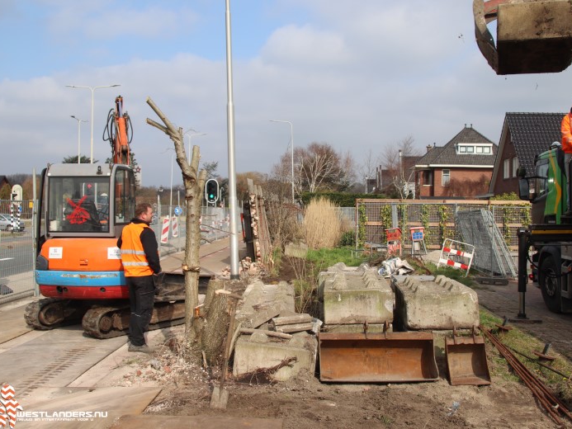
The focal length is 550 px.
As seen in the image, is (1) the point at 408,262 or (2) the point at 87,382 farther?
(1) the point at 408,262

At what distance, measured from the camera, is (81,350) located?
7.69 metres

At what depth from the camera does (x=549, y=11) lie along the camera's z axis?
16.7 ft

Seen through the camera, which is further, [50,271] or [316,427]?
[50,271]

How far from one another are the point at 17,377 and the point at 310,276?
5.24 m

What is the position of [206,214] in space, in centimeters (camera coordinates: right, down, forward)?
(-423, 2, 2964)

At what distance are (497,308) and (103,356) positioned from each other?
6.72 metres

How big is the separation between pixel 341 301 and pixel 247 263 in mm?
8961

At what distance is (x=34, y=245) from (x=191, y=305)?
6.50 metres

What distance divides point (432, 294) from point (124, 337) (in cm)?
481

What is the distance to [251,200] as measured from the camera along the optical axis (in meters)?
15.4

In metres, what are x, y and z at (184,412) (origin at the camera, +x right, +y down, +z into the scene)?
(-0.91, 1.77, 4.97)

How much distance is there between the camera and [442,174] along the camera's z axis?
49.8m

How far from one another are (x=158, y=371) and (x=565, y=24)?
5.53m

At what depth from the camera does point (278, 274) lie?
1378 centimetres

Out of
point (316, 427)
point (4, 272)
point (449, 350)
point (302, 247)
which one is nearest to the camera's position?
point (316, 427)

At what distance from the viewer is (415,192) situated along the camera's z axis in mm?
58414

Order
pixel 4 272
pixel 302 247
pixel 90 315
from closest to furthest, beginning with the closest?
pixel 90 315
pixel 4 272
pixel 302 247

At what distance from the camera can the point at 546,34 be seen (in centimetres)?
510

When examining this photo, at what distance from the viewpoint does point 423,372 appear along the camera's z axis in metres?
5.90

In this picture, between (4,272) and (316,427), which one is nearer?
(316,427)

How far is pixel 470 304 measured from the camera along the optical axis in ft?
20.8

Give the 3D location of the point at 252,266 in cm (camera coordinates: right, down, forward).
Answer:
(-87, 136, 1454)
